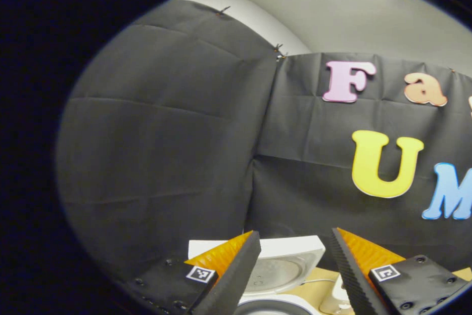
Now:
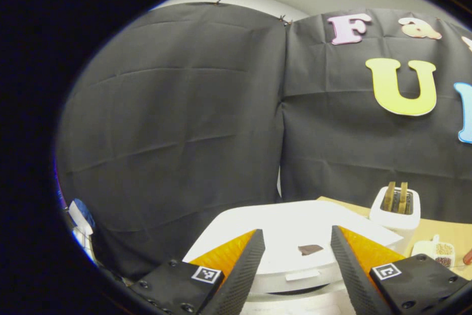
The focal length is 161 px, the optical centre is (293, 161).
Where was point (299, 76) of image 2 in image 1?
[278, 134]
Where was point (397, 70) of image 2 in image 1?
[383, 148]
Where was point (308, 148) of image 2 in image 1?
[274, 212]
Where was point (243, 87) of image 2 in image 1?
[215, 139]
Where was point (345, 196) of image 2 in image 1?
hidden
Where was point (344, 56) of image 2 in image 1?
[332, 119]
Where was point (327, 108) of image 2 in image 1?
[300, 177]
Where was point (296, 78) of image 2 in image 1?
[274, 134]
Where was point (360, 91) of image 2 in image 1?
[338, 167]
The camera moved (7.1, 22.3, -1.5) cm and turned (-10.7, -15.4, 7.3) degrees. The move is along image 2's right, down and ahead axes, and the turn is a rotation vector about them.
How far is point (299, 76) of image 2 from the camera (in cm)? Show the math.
Match in image 1: (278, 134)
Lens distortion: too large to triangulate
Depth ≈ 80.2 cm
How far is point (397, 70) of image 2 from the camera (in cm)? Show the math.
Match in image 1: (383, 148)
Lens distortion: too large to triangulate
Depth ≈ 50.2 cm
